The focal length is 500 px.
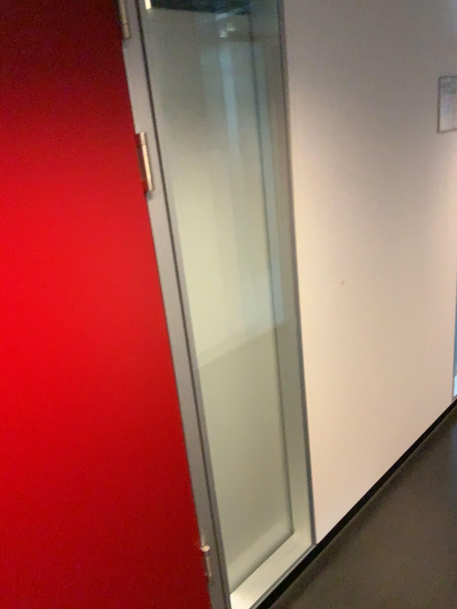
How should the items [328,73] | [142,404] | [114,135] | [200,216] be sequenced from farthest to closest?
[328,73] → [200,216] → [142,404] → [114,135]

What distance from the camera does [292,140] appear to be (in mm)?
1456

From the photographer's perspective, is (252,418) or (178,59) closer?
(178,59)

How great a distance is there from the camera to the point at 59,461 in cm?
108

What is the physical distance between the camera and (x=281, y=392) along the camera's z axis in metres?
1.73

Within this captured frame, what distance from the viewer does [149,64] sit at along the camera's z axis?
3.54ft

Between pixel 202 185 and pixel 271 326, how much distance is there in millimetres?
547

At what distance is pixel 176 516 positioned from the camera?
4.46ft

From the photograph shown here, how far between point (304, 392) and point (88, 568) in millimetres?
861

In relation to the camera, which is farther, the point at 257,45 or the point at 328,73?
the point at 328,73

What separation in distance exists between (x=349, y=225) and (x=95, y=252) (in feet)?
3.26

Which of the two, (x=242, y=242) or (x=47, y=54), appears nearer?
(x=47, y=54)

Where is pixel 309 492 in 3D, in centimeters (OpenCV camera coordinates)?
(30, 72, 187)

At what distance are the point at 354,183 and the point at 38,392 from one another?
1.23 m

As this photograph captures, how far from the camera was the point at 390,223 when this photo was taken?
1951mm

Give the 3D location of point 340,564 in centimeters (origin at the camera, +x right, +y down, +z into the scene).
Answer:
(43, 101, 192)

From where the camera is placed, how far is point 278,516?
73.8 inches

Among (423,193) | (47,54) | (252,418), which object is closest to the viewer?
(47,54)

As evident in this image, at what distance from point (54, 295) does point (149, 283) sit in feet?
0.79

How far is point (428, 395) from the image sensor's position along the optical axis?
2455 millimetres

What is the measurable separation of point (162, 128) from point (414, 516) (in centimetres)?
185

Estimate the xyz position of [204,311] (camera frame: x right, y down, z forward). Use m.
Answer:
(-0.07, 0.04, 1.44)

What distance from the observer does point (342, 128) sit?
1622 millimetres
